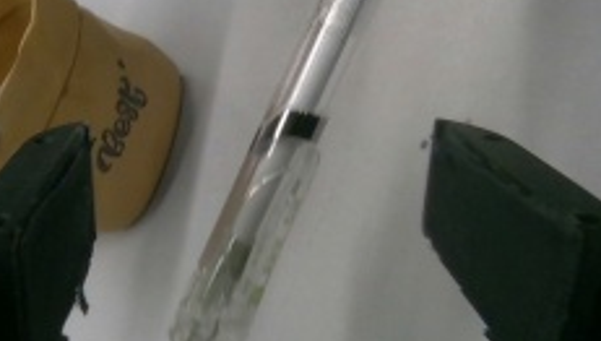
Prompt: When you look at this photo, can you tell me which of the two, the spot at pixel <545, 269> or the spot at pixel <173, 191>, is positioned farther away from the camera that took it?
Response: spot at pixel <173, 191>

Prompt: Quick one: depth of the spot at pixel <29, 300>, in inches? Just the number.
Response: 2.7

Prompt: How far away does the spot at pixel <599, 295> sit from the point where this was shot, in inches? Just the number.
Response: 2.9

Prompt: Who's farther from the camera here, the spot at pixel <560, 248> or the spot at pixel <318, 89>?
Response: spot at pixel <318, 89>

Prompt: Compute the depth of the spot at pixel <448, 217> in camera coordinates. Use inches. Just the number.
Response: 3.8

Prompt: how far the spot at pixel <318, 89> from the spot at pixel <545, 269>
Use inches. Just the number.
Response: 1.9

Prompt: Work out how far the spot at pixel <560, 248> is from the spot at pixel <29, 300>. Use inches. Just the number.
Response: 2.5

